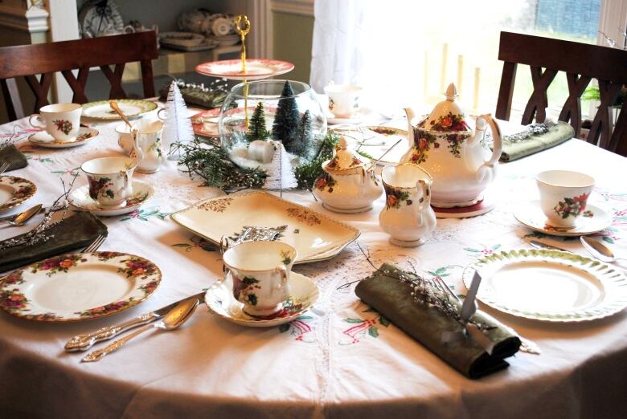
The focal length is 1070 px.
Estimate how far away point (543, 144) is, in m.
2.00
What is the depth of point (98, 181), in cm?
167.3
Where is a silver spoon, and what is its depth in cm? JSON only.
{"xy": [162, 324], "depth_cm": 133.4}
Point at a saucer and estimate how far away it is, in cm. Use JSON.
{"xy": [284, 315], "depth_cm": 134.3}
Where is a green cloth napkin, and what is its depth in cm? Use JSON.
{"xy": [435, 324], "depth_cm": 129.6}
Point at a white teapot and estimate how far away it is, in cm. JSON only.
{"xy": [454, 152], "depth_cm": 164.5}
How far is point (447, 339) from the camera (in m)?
1.27
